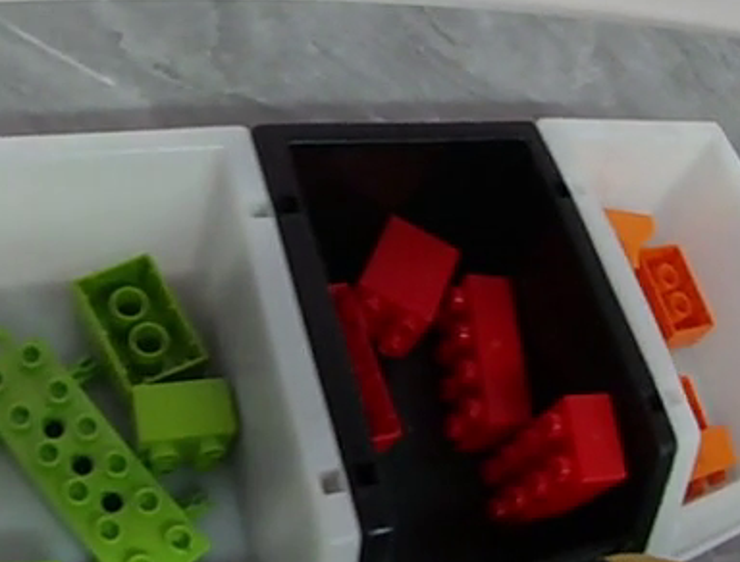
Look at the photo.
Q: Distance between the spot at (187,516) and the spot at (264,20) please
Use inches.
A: 10.8 in
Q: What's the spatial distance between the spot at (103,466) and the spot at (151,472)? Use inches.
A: 0.8 in
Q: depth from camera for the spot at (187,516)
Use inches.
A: 9.9 in
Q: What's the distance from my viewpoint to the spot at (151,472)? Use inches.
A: 10.4 in
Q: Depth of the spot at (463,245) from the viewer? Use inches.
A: 13.7 in
